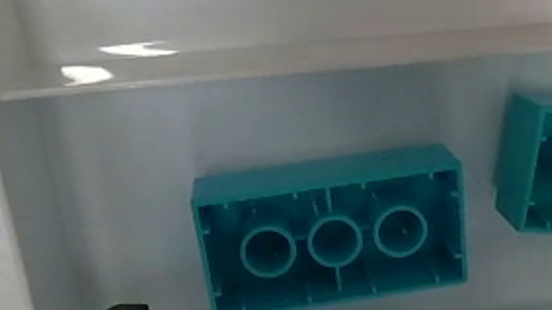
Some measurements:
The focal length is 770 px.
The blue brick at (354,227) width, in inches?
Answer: approx. 1.4 in
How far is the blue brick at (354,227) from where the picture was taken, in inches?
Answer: approx. 7.2 in
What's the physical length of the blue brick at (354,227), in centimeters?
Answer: approx. 6.3 cm
